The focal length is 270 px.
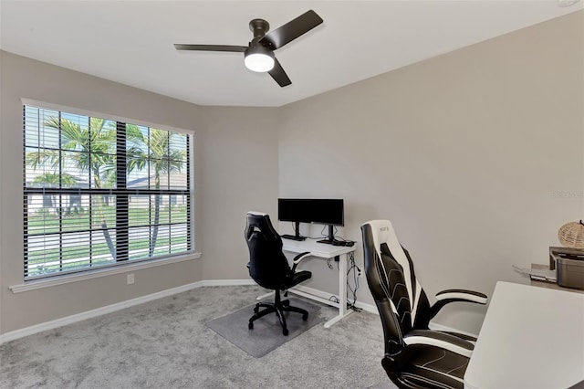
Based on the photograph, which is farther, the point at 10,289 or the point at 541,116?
the point at 10,289

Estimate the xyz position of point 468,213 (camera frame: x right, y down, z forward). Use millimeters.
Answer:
(1602, 170, 2406)

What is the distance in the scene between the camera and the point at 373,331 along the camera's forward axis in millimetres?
2598

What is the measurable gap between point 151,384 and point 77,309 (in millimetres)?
1595

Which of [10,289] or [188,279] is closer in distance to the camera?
[10,289]

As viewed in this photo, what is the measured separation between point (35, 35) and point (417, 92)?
3.45 metres

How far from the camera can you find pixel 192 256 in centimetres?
378

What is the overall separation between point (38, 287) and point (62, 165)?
1227mm

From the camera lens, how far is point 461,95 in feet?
8.00

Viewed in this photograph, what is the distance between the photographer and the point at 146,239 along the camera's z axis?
345cm

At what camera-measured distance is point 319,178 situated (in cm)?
353

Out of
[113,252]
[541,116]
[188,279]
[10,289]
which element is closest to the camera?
[541,116]

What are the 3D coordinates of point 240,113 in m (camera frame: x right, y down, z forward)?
(-0.77, -1.20, 3.95)

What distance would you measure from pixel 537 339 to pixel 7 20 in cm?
377

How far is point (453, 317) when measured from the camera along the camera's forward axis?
248 cm

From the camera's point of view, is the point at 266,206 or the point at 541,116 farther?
the point at 266,206

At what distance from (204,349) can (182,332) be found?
0.41 m

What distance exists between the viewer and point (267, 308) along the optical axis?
287 centimetres

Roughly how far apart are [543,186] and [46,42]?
4.27 metres

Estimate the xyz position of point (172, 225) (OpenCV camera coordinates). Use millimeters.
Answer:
(-1669, 425, 3689)

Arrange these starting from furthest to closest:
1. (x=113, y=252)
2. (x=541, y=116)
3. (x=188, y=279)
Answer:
1. (x=188, y=279)
2. (x=113, y=252)
3. (x=541, y=116)

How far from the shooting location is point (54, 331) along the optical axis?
2.59 metres

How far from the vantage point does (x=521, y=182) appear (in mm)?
2160
